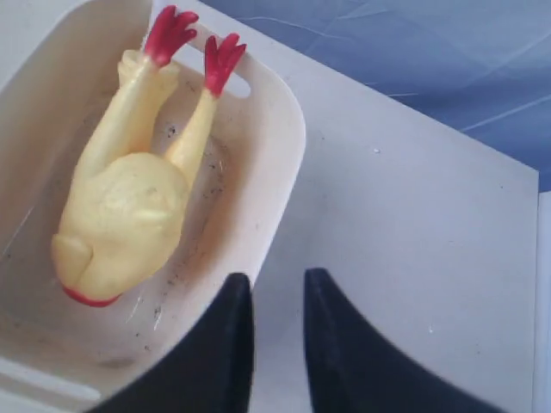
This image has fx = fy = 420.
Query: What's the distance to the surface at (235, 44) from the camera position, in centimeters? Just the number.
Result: 30.4
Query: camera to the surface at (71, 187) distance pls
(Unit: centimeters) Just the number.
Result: 29.7
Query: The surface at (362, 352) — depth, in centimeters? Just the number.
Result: 7.6
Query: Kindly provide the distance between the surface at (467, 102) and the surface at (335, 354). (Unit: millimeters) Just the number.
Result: 723
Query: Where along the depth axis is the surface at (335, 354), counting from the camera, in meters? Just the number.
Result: 0.076
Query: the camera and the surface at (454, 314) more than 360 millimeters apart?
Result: Yep.
